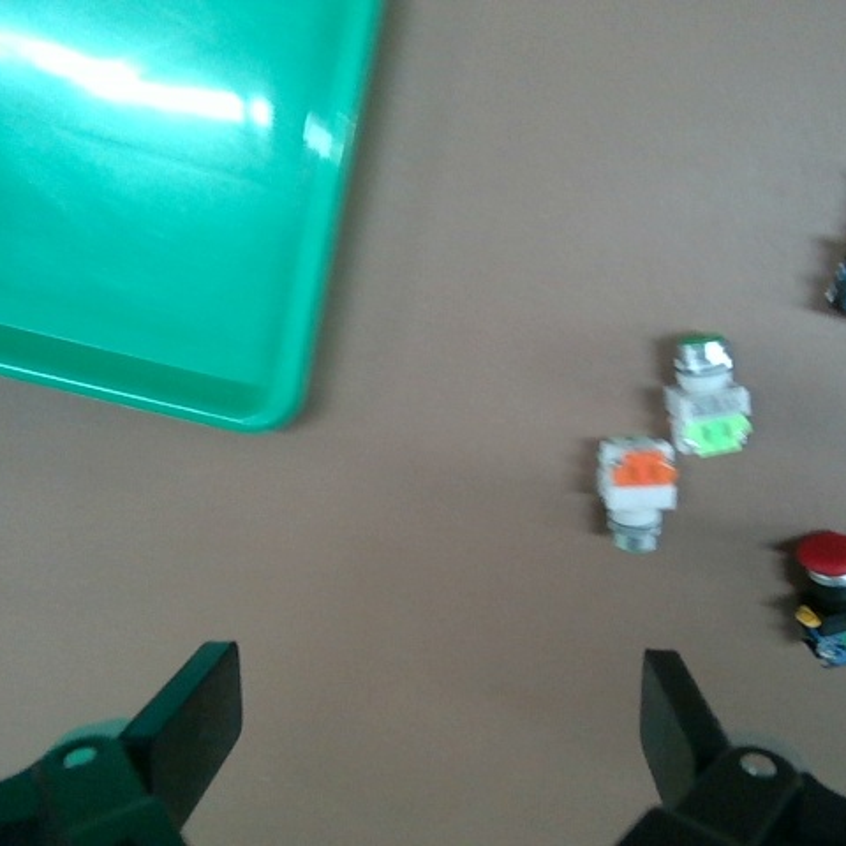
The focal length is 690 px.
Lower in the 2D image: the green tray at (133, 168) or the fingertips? the fingertips
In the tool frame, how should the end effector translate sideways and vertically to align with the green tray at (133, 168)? left 16.9 centimeters, up 17.9 centimeters
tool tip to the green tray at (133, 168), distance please 31.6 centimeters
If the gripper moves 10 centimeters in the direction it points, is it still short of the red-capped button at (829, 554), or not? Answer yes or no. yes
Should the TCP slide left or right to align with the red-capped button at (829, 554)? right
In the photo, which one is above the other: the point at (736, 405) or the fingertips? the point at (736, 405)
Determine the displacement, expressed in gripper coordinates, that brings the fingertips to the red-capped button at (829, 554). right 21.4 centimeters, down 3.2 centimeters, forward 23.6 centimeters
